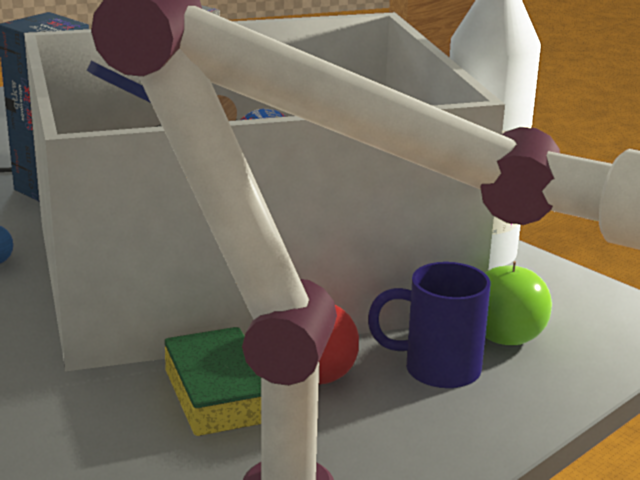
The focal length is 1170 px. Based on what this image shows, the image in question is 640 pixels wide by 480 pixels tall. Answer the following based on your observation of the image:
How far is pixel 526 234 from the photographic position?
307.8cm

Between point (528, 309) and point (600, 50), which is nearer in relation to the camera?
point (528, 309)

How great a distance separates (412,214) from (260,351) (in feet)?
1.080

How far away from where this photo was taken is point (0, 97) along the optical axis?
1.660 meters

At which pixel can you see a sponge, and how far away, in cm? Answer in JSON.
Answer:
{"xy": [214, 380], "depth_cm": 97.1}

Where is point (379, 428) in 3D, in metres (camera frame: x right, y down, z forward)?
(0.049, 0.157, 0.973)

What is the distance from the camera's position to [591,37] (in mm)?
4695

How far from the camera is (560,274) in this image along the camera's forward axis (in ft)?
4.017

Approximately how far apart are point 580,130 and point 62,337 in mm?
2974

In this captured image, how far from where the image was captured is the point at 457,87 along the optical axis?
1118mm

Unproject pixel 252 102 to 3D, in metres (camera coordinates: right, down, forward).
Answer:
(-0.074, -0.151, 1.288)

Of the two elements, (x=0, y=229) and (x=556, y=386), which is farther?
(x=0, y=229)

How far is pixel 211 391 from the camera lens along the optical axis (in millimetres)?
956

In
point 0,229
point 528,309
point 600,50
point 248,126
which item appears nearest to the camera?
point 248,126

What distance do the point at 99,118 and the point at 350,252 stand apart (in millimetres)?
350

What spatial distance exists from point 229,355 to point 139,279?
10.3cm

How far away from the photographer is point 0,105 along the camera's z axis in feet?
5.353

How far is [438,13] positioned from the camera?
100.56 inches
